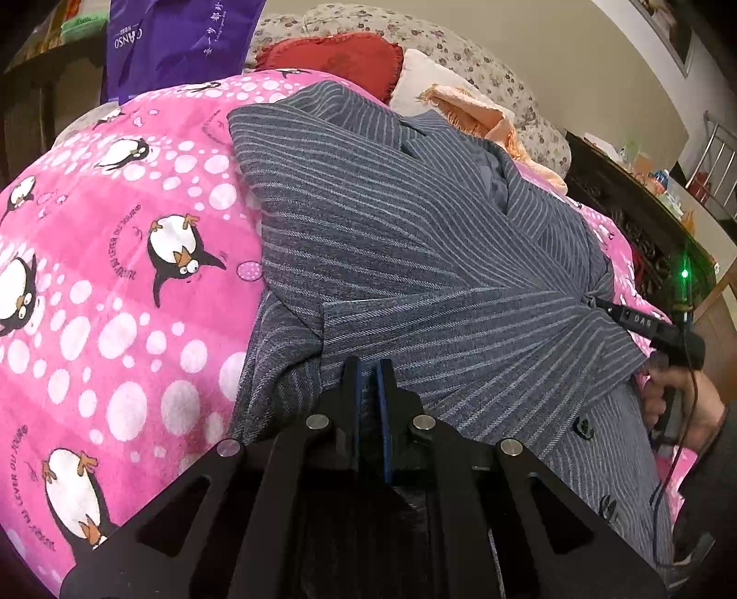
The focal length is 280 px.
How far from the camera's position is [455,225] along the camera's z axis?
168 mm

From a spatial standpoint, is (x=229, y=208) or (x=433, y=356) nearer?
(x=433, y=356)

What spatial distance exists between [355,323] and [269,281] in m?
0.05

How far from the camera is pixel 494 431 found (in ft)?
0.39

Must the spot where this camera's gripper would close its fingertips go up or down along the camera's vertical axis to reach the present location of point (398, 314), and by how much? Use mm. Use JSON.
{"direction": "up", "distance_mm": 29}

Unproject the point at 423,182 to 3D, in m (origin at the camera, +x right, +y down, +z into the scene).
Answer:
(0.038, -0.076, 0.168)

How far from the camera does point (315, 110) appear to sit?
0.18 meters

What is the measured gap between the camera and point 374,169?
15.6 centimetres

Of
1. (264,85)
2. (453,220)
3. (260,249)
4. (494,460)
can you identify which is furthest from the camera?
(264,85)

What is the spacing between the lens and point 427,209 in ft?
0.52

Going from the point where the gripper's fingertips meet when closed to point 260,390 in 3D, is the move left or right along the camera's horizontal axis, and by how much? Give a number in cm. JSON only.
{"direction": "left", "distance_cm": 3.8}

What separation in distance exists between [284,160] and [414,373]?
131 millimetres

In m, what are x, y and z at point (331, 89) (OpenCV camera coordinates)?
(-0.029, -0.185, 0.196)

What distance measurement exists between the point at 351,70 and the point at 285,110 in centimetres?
63.3

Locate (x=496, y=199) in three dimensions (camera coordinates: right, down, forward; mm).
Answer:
(125, -98, 237)

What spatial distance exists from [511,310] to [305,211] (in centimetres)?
13.0

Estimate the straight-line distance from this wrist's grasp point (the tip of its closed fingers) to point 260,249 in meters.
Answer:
0.09

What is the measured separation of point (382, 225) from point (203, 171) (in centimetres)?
13.2

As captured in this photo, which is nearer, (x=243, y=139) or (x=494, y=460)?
(x=494, y=460)

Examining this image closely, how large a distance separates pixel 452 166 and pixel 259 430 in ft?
0.81

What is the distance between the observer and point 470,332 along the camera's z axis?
140mm

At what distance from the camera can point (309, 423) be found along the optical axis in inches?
3.09

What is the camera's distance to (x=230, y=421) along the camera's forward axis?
0.09 m

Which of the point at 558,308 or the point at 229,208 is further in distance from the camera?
the point at 558,308

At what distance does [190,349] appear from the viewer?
10.0 centimetres

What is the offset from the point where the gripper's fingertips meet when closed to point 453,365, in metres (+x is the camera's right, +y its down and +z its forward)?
(0.044, -0.004, 0.001)

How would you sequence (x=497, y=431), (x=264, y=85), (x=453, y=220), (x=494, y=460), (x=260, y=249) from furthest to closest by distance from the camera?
(x=264, y=85) > (x=453, y=220) > (x=260, y=249) > (x=497, y=431) > (x=494, y=460)
